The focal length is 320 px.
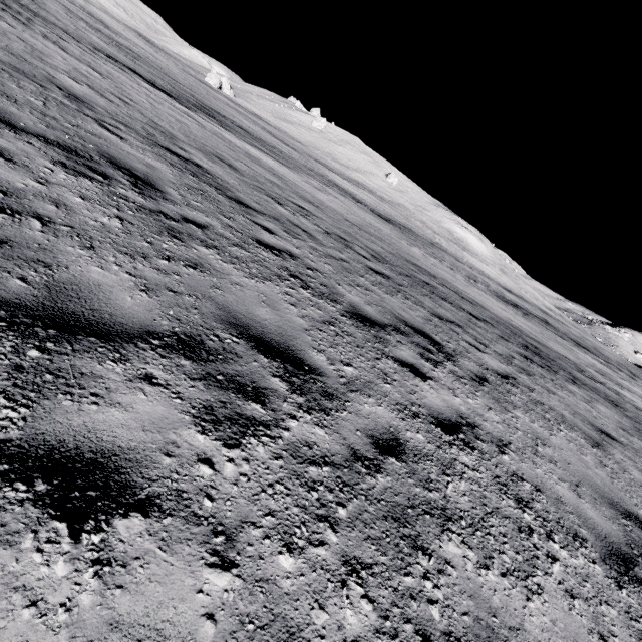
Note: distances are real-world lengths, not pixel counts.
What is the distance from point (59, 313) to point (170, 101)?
1825 centimetres

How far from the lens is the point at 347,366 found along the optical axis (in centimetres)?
378

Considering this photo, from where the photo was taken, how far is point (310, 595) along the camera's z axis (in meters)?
1.62

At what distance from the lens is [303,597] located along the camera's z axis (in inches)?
63.0

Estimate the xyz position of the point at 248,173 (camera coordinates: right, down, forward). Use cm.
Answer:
(-251, -511, 1109)

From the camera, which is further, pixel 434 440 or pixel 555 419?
pixel 555 419

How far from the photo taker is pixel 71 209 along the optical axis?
3.35 meters

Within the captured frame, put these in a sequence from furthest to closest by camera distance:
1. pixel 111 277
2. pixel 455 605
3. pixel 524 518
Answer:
pixel 524 518 > pixel 111 277 > pixel 455 605

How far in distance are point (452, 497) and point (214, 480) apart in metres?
2.17

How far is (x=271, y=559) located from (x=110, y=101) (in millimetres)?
11325

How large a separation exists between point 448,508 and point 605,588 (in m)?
1.79

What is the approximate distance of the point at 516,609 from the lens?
2238 mm

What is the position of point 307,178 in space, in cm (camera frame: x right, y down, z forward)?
(-93, -986, 2214)

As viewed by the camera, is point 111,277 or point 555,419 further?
point 555,419

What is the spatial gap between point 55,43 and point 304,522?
17.6 metres

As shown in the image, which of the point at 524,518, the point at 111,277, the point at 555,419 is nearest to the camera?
the point at 111,277

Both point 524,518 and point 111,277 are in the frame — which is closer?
point 111,277

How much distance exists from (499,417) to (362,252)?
6705 millimetres

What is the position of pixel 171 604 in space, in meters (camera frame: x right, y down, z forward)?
(-0.62, 1.16, 1.32)

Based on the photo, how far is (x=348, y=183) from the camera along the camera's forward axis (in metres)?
48.0

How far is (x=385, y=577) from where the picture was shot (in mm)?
1925

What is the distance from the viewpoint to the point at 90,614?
1.18 m

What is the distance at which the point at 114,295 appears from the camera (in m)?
2.64
